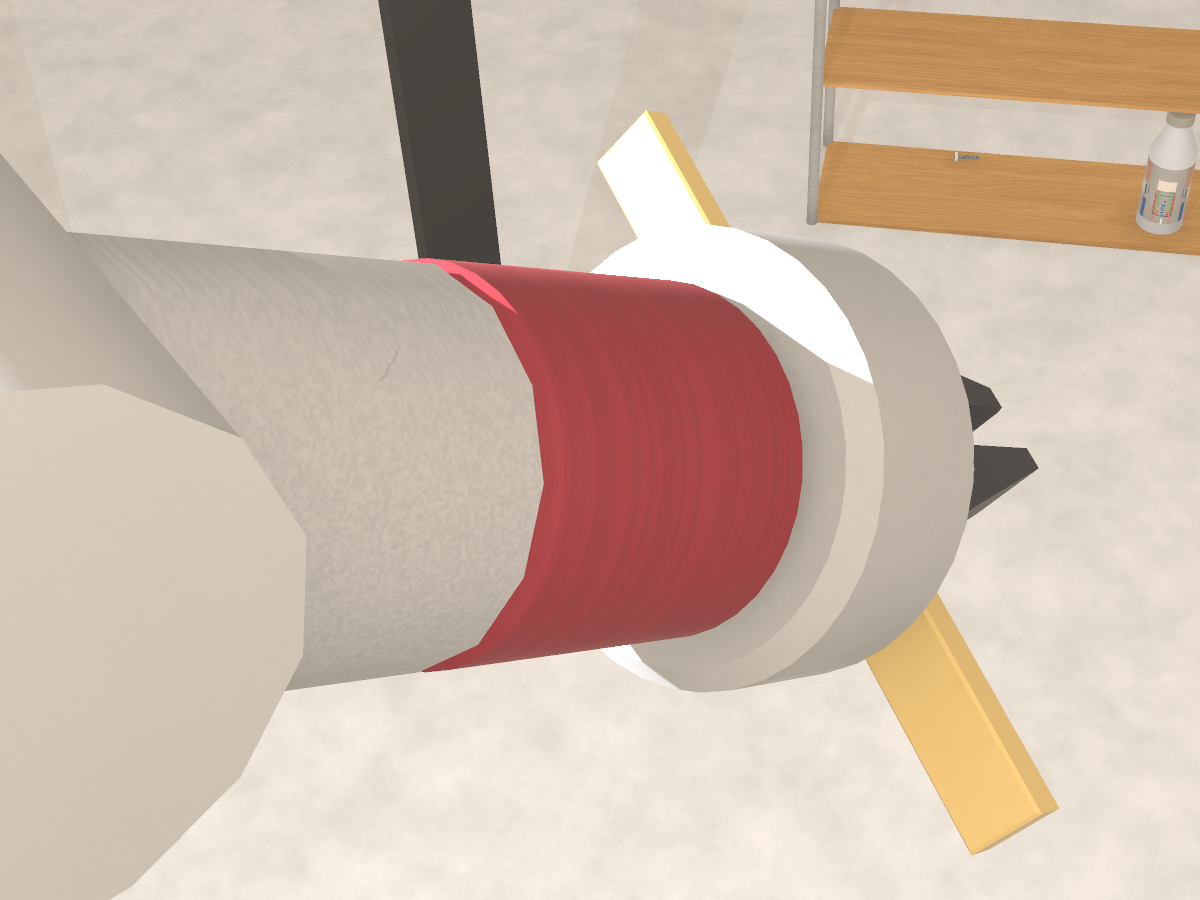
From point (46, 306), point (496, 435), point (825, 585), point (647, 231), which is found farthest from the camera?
point (647, 231)

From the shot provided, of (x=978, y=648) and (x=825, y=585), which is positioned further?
(x=978, y=648)

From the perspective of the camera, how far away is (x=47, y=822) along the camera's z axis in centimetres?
15.5

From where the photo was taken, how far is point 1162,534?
5.641 ft

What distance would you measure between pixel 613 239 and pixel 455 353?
1.909 meters

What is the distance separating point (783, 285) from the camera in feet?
0.785

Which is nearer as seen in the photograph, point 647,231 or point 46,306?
point 46,306

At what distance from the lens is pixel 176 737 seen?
6.24 inches

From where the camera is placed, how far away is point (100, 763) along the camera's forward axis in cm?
15.5

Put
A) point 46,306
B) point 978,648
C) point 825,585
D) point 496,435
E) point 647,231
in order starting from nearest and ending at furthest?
point 46,306
point 496,435
point 825,585
point 647,231
point 978,648

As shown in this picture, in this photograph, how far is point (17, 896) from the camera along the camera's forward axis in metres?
0.158

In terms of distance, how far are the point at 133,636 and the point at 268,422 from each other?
30mm

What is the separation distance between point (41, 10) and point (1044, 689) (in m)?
1.722

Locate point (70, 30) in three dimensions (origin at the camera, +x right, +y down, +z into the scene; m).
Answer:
(-0.736, -0.583, 2.480)

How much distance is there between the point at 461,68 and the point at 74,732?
113.0 cm

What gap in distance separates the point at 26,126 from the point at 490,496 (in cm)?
228.7

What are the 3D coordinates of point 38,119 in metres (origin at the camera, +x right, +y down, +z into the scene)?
(-0.732, -0.431, 2.326)

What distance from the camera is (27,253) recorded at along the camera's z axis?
0.487 feet

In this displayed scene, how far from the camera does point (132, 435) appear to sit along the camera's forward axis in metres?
0.136

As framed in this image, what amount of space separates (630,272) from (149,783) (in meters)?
0.120

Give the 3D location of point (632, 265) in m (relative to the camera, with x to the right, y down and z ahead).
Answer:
(0.005, -0.027, 0.256)

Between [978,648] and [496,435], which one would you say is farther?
[978,648]

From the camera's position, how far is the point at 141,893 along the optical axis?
1.494 meters
